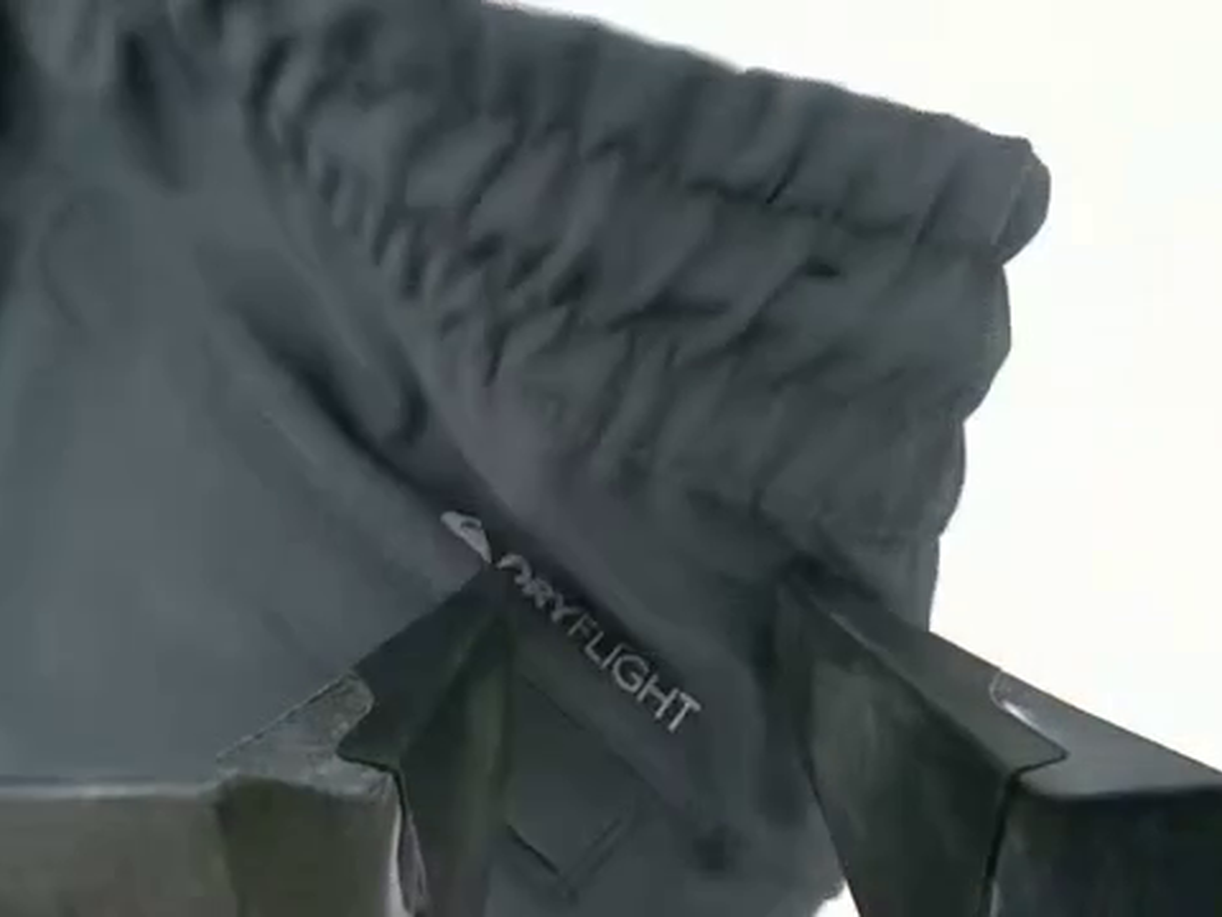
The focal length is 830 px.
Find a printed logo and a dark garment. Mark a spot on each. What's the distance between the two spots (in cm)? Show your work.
Printed logo: at (609, 653), depth ≈ 11.7 cm
Dark garment: at (294, 306), depth ≈ 14.5 cm
Offset across the image ≈ 7.7 cm
Depth offset = 14.5 - 11.7 = 2.8 cm
Total distance = sqrt(offset across the image^2 + depth offset^2) = sqrt(7.7^2 + 2.8^2) = 8.2 cm
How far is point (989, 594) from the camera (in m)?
0.134
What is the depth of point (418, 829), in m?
0.062
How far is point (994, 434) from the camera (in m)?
0.141
